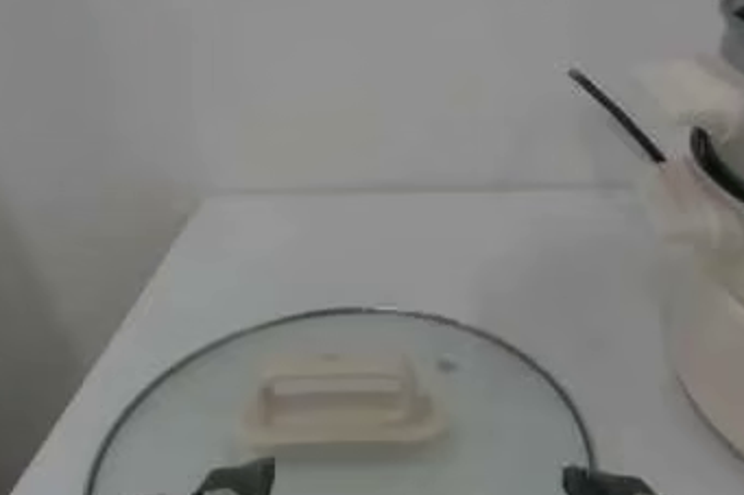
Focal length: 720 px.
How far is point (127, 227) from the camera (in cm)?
74.5
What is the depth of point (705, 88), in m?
0.342
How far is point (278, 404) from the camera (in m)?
0.400
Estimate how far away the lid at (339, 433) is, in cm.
43.4
